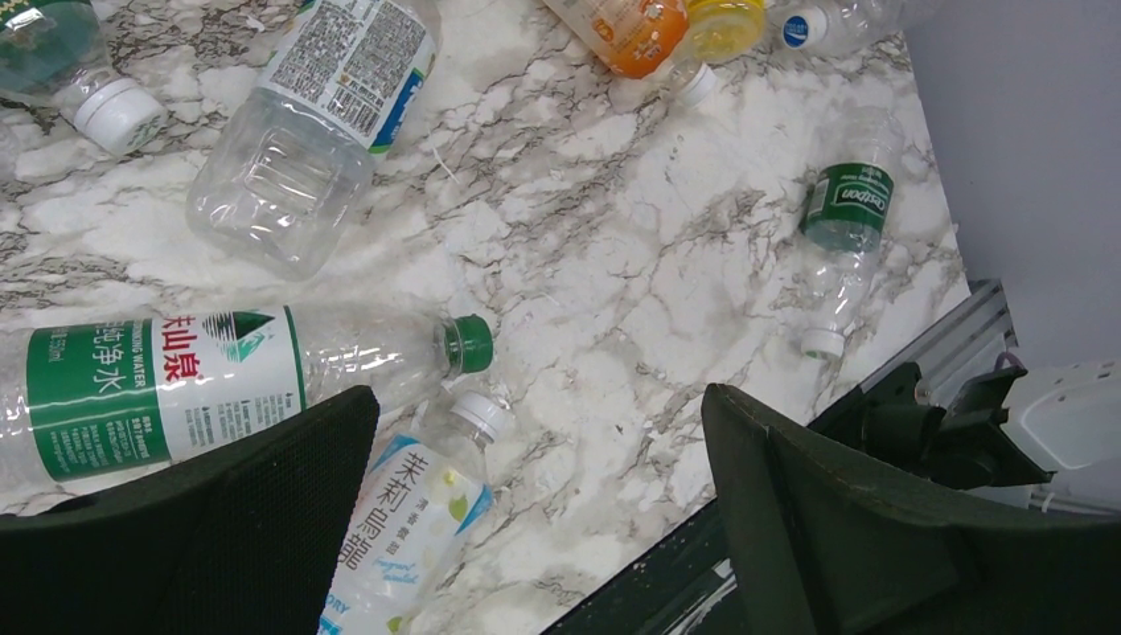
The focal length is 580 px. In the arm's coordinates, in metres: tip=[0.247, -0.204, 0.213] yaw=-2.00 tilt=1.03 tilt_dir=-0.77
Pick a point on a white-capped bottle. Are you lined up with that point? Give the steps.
White-capped bottle: at (426, 496)
Where the gripper would land if lowered straight down: (383, 380)
Offset right in the image ≈ 0.015 m
Offset up in the image ≈ -0.056 m
Image right, in the arm's axes = (cos(yaw), sin(yaw)) = (cos(-2.00), sin(-2.00)) = (-0.416, -0.909)
Image up, in the arm's axes = (-sin(yaw), cos(yaw)) = (0.909, -0.416)
Move = offset right × image right + offset up × image up = 0.015 × (-0.416, -0.909) + (-0.056) × (0.909, -0.416) = (-0.057, 0.010) m
Goal = tip + move = (0.247, -0.204) + (-0.057, 0.010) = (0.190, -0.194) m
Distance to move = √((-0.057)² + 0.010²) = 0.058 m
Lined up (within 0.02 m)? 0.058 ≥ 0.02, so no
